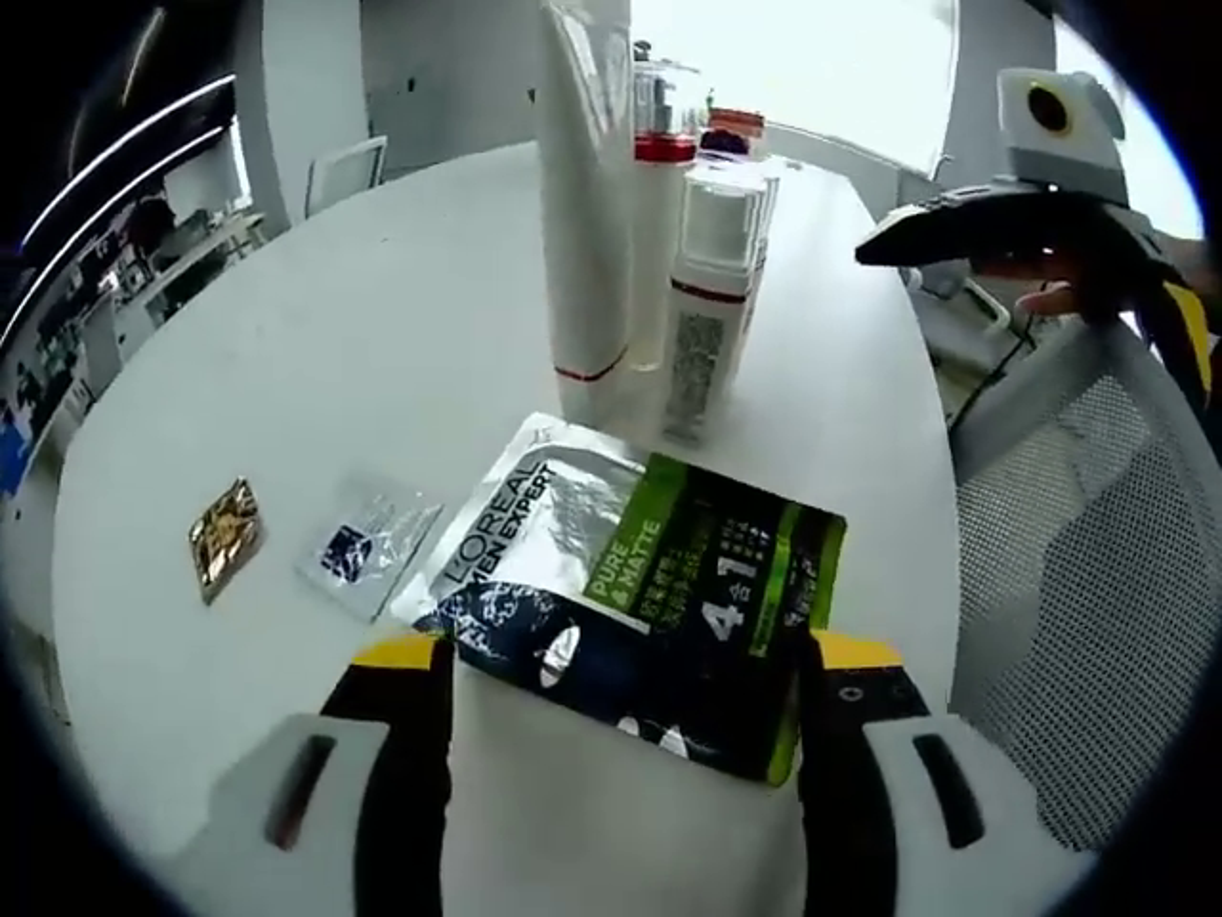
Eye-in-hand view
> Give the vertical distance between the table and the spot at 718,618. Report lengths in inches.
0.0 inches
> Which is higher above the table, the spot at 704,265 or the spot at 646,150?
the spot at 646,150
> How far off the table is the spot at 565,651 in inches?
0.0 inches
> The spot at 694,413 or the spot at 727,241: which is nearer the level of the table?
the spot at 694,413
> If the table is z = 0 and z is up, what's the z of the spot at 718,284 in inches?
3.4 inches
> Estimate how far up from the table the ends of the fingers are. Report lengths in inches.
0.8 inches
